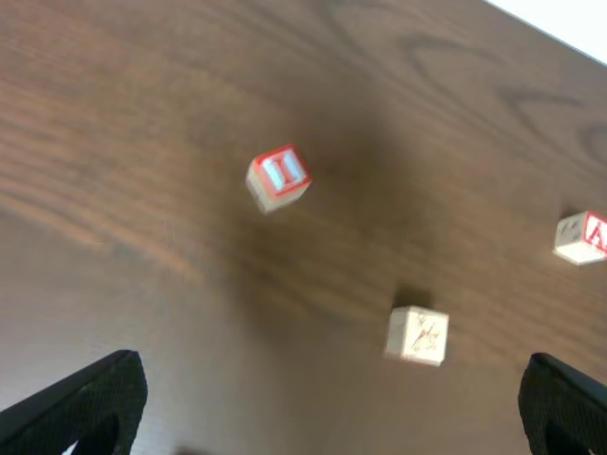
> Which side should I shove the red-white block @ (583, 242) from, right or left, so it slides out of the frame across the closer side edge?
left
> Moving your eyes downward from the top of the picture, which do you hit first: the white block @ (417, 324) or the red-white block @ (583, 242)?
the red-white block
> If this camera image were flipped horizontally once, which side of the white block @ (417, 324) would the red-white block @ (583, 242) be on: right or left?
left
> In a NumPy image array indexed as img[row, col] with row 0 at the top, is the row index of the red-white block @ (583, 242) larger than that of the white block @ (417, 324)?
no
